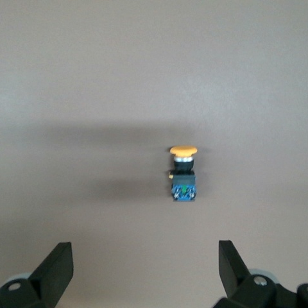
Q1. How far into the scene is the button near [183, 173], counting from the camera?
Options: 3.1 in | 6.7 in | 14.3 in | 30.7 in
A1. 14.3 in

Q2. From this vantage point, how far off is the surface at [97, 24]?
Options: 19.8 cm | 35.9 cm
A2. 35.9 cm

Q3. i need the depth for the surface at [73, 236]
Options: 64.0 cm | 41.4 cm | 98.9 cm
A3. 41.4 cm

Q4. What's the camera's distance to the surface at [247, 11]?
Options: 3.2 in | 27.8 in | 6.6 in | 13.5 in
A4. 13.5 in

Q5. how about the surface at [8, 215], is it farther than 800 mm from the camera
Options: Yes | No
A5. No

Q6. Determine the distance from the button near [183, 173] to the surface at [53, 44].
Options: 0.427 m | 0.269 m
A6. 0.269 m

